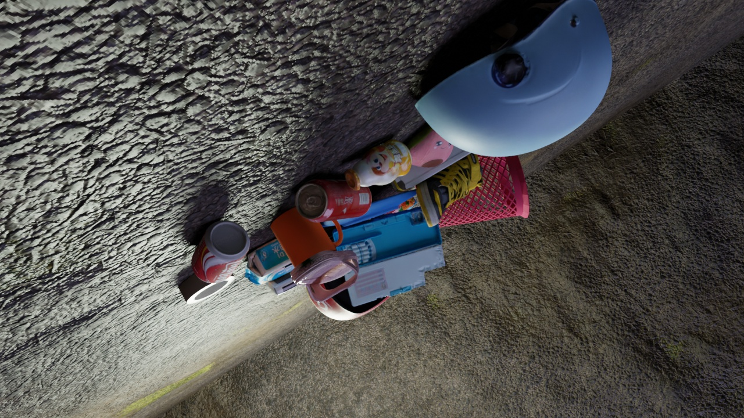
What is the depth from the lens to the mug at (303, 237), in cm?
93.3
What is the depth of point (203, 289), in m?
0.943
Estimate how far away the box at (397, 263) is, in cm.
115.6
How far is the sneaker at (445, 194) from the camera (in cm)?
105.2
